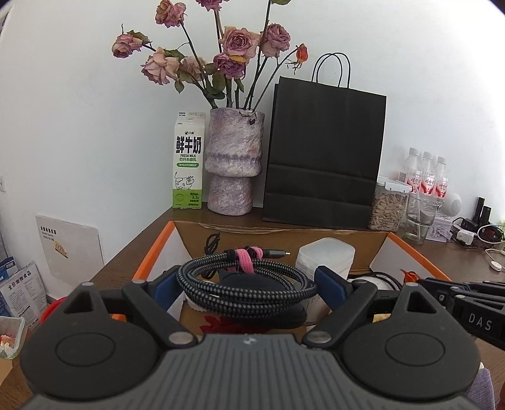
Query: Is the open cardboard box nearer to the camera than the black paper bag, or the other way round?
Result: The open cardboard box sits closer.
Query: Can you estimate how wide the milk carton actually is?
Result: I'd put it at 72mm.
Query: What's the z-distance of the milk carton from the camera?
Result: 535mm, roughly.
